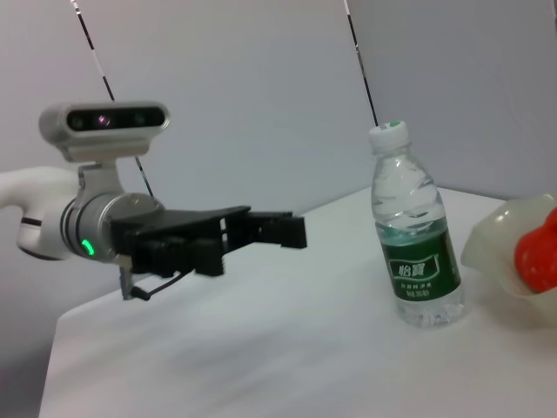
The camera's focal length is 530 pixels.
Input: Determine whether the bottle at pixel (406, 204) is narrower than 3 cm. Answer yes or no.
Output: No
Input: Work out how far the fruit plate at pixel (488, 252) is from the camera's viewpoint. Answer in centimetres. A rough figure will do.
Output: ~48 cm
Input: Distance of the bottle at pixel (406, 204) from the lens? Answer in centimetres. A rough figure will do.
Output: ~43 cm
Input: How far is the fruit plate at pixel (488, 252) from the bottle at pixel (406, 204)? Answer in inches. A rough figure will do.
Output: ~4 in
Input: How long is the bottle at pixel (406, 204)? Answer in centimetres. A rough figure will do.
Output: ~18 cm
